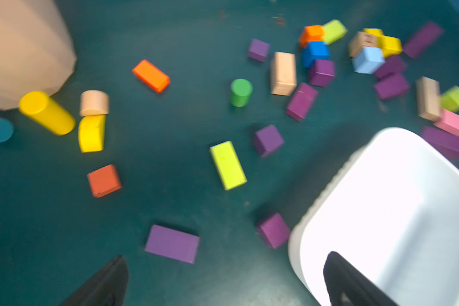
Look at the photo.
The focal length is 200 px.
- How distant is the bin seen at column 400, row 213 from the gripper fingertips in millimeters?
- 337 mm
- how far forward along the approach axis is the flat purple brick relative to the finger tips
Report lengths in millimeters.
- 103 mm
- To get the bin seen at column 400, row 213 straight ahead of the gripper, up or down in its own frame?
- Down
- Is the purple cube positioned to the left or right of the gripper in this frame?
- Right
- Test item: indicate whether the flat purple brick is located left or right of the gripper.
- Left
